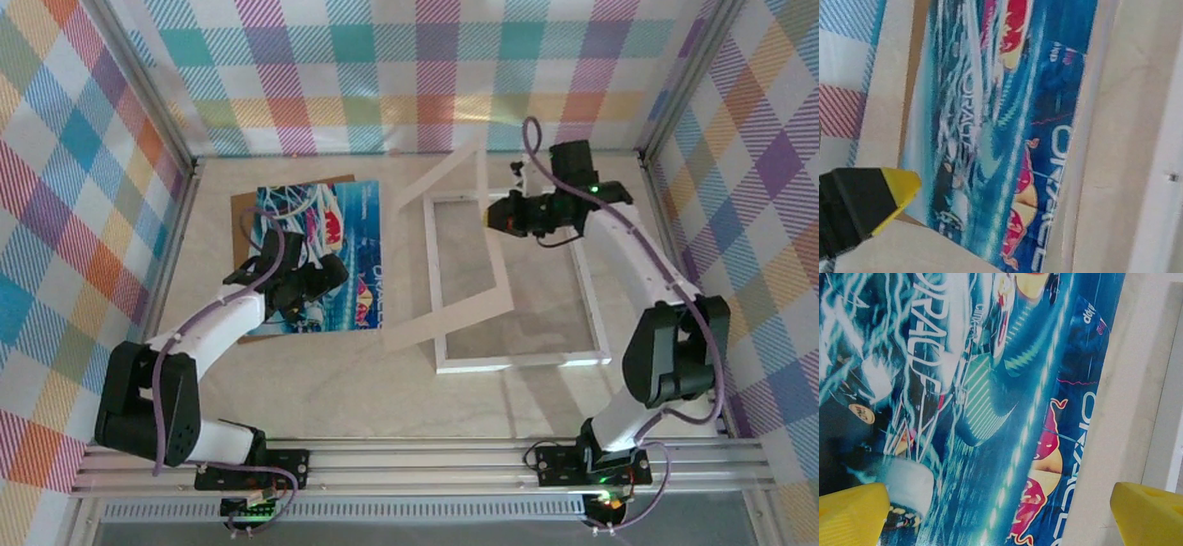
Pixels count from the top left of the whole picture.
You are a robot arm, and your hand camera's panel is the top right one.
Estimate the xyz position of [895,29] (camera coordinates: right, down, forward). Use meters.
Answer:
(-0.159, -0.163, 0.684)

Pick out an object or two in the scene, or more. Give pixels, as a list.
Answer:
- thin white paper mat (1085, 158)

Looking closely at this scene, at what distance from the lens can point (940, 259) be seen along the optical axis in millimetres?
505

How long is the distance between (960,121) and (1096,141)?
0.206m

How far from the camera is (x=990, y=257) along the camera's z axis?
1.422 ft

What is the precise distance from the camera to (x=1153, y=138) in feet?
1.013

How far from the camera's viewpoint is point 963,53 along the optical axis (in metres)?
0.525

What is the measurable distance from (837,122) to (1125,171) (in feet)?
1.977

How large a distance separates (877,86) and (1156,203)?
543mm

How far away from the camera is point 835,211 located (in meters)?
0.341

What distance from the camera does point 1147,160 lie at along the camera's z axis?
310mm

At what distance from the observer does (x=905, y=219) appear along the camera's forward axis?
582 mm

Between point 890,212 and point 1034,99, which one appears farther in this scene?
point 1034,99

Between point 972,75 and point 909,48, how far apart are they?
17.4 centimetres

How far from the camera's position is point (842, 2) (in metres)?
0.757

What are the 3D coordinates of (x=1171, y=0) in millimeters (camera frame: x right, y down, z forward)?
(130, -104, 314)

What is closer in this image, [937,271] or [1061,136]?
[1061,136]

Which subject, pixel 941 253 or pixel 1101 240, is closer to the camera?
pixel 1101 240
